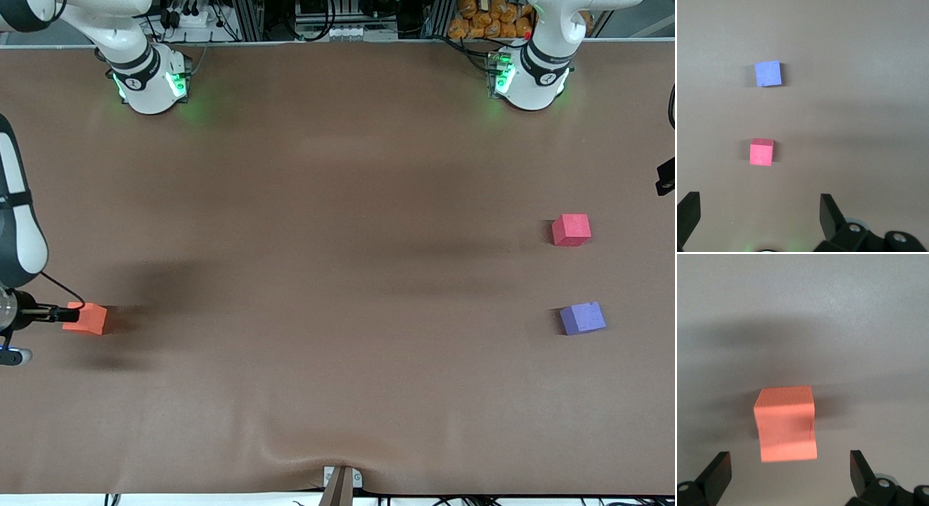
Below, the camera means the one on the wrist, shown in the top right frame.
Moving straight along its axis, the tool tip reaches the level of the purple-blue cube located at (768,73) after 36.0 centimeters.
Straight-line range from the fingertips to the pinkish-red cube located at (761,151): 39.4 centimeters.
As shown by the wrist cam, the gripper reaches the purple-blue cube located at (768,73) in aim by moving up.
